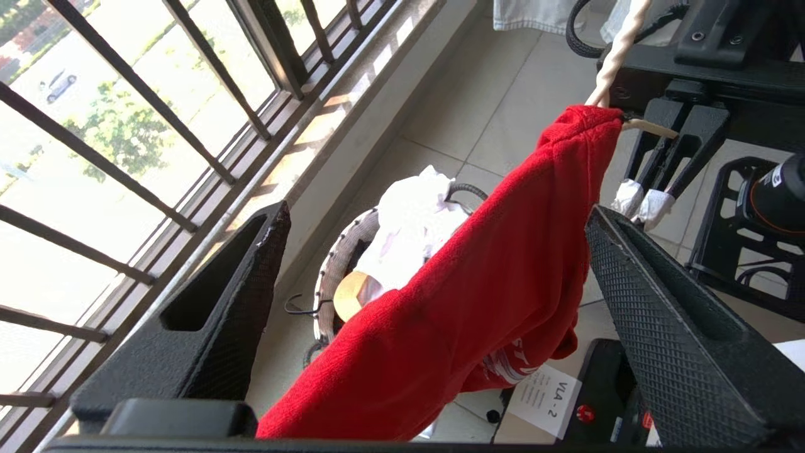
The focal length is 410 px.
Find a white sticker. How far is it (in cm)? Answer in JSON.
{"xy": [546, 392], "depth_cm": 70.1}
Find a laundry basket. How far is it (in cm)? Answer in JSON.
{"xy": [356, 236], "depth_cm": 80.9}
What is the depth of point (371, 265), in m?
0.747
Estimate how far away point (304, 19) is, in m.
0.934
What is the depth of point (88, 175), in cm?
65.0
